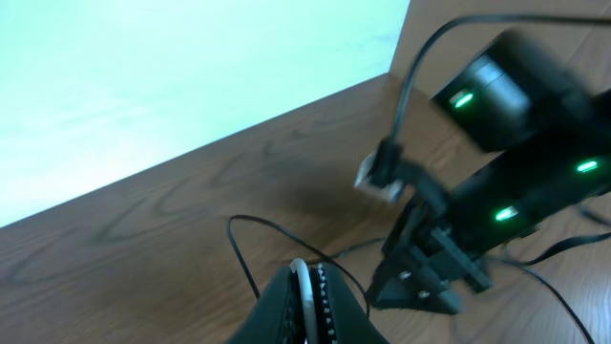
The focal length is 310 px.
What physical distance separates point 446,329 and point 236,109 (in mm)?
546

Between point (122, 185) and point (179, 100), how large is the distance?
18.3 centimetres

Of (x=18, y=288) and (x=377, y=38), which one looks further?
(x=377, y=38)

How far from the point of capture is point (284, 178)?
0.617m

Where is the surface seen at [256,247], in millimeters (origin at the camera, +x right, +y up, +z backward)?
(-83, -121, -503)

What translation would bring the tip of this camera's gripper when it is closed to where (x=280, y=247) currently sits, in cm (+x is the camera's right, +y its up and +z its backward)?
(-4.4, -9.0, -41.2)

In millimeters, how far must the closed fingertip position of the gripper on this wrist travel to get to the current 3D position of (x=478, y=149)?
182

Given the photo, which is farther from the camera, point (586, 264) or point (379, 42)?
point (379, 42)

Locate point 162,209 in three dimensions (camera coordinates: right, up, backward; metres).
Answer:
(-0.247, -0.064, -0.527)

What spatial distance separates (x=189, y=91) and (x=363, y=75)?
1.786ft

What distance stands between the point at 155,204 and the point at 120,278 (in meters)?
0.136

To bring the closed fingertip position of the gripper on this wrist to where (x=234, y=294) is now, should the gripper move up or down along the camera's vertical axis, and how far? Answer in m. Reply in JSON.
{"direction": "down", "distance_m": 0.142}

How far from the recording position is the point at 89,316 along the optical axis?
39.9cm

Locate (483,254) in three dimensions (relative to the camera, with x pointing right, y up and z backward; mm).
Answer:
(140, -65, -245)

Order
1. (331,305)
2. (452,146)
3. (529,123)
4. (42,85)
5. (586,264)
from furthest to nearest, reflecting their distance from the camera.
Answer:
(452,146), (586,264), (42,85), (529,123), (331,305)

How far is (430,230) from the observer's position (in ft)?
0.763

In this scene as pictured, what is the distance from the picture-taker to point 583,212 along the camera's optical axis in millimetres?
662

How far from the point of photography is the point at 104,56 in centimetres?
42.9

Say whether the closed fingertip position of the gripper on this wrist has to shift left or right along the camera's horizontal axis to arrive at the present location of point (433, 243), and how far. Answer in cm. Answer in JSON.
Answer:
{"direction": "right", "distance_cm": 9.4}

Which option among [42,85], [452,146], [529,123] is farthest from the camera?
[452,146]

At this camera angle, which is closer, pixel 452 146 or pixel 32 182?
pixel 32 182

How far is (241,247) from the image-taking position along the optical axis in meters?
0.499

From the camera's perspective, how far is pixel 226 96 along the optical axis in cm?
61.9

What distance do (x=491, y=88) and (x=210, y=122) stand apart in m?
0.537

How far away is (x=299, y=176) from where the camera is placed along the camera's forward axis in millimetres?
627

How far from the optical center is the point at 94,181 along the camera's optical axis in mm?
529

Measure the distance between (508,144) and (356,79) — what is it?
74.2 centimetres
